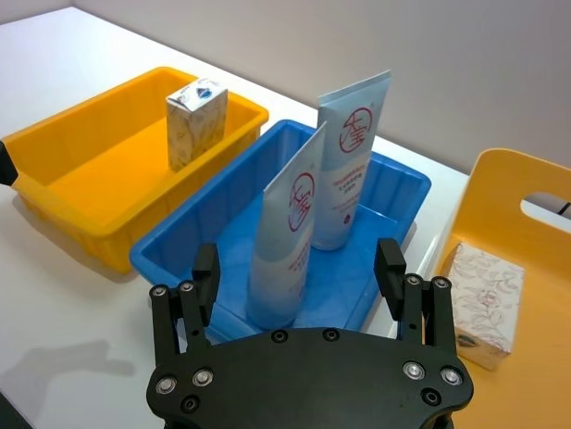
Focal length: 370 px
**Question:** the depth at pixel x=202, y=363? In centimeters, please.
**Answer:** 11.3 centimeters.

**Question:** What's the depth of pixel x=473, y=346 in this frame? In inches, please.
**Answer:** 11.9 inches.

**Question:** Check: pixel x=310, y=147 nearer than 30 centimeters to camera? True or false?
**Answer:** True.

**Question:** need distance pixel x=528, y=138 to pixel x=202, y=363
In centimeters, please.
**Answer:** 45.8 centimeters.

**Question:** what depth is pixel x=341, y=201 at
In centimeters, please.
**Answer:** 32.1 centimeters.

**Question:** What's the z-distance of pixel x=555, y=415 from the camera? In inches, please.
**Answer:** 11.6 inches.

